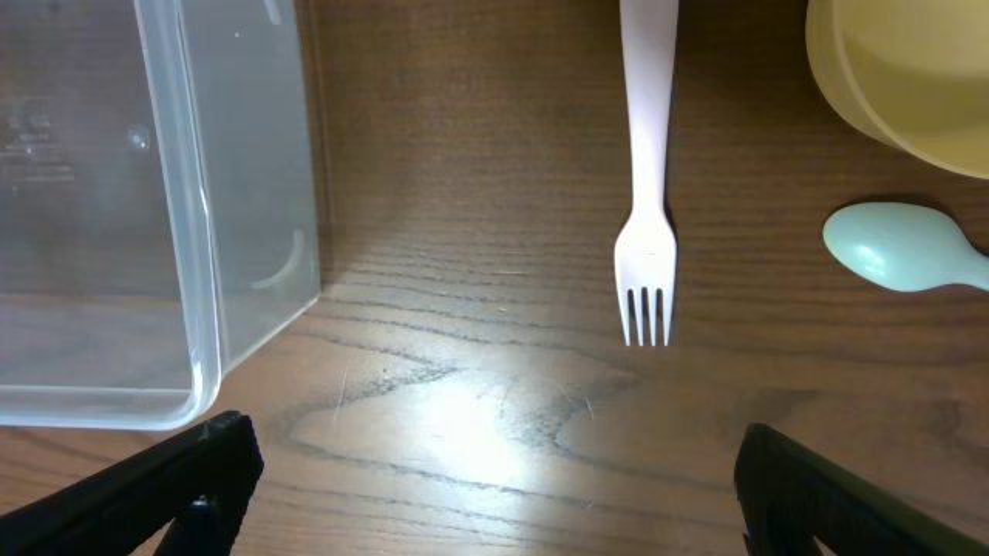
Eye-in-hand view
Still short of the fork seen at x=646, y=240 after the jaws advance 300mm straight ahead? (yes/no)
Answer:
No
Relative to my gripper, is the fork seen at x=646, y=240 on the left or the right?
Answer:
Right
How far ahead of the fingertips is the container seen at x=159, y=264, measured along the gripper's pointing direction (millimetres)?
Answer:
157mm
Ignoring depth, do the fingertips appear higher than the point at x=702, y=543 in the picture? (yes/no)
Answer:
Yes
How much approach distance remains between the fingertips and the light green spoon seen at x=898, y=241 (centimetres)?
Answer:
11.2cm
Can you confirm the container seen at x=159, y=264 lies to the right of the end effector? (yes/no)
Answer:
No
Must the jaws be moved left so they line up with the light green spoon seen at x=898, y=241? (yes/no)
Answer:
No
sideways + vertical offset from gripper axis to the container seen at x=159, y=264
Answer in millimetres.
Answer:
Left by 167mm, down by 28mm
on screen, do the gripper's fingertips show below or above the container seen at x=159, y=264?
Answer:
Below
